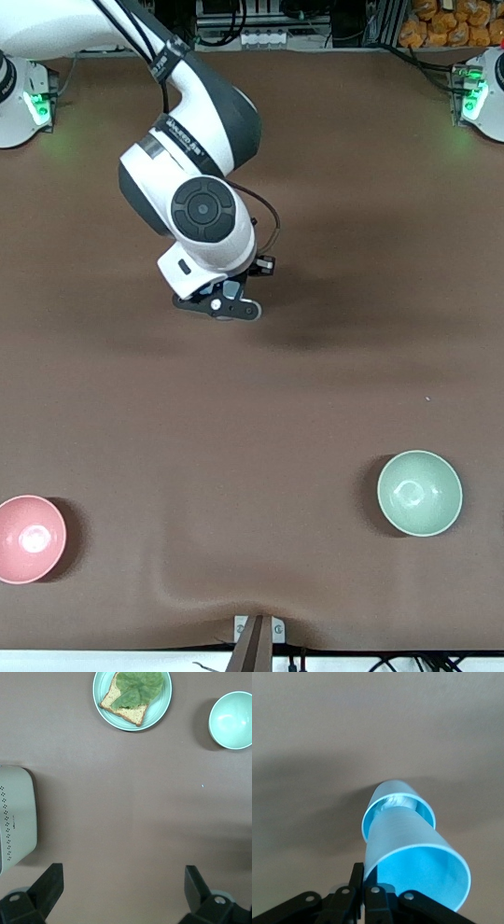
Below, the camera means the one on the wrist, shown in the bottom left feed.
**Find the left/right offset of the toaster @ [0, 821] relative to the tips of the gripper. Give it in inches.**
left by 10.8 in

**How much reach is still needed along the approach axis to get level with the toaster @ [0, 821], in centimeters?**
26.2 cm

